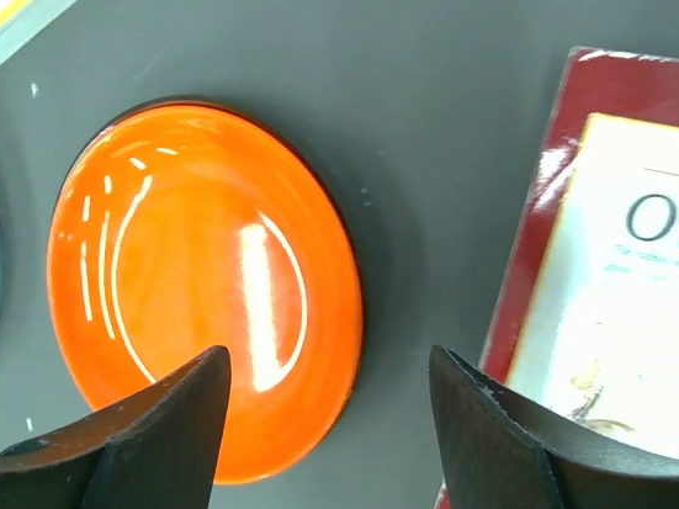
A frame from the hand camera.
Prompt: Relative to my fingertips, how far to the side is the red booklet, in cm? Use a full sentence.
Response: Measured sideways from the fingers, the position of the red booklet is 9.0cm to the right.

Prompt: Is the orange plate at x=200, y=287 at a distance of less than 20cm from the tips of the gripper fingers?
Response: Yes

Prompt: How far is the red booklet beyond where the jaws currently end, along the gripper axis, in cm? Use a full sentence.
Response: The along-axis distance from the fingertips to the red booklet works out to 0.7cm.

